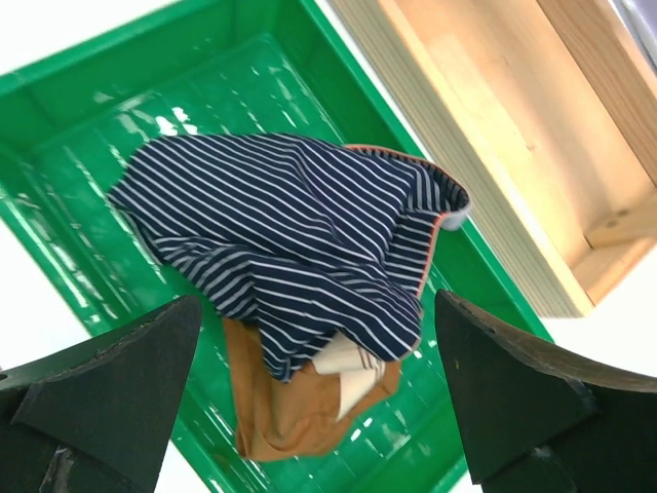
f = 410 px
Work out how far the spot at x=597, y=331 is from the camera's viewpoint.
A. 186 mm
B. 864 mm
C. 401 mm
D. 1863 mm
C
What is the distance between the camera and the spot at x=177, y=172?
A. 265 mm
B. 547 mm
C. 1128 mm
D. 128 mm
A
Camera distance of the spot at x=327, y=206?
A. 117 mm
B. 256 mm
B
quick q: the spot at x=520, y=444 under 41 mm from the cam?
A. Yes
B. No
B
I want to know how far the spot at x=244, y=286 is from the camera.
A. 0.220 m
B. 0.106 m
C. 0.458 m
A
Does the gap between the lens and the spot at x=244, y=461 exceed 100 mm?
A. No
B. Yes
B
